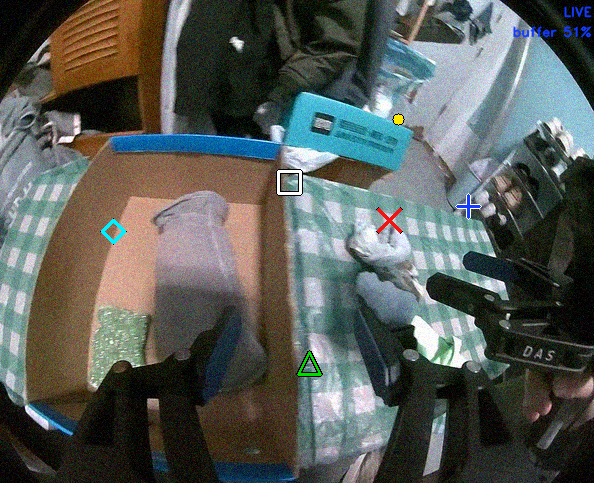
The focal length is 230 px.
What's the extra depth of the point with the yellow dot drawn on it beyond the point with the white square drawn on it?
Depth difference is 18.4 cm.
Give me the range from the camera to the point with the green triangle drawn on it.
Roughly 22.4 cm from the viewpoint.
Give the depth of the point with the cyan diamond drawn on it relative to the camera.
Maybe 23.5 cm.
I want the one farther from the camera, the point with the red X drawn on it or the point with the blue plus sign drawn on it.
Looks like the point with the blue plus sign drawn on it.
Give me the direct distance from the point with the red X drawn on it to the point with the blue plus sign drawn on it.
About 114.1 cm apart.
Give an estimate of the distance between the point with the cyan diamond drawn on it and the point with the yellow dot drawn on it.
Roughly 70.5 cm in a straight line.
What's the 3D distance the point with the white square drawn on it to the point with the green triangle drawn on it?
Roughly 25.5 cm.
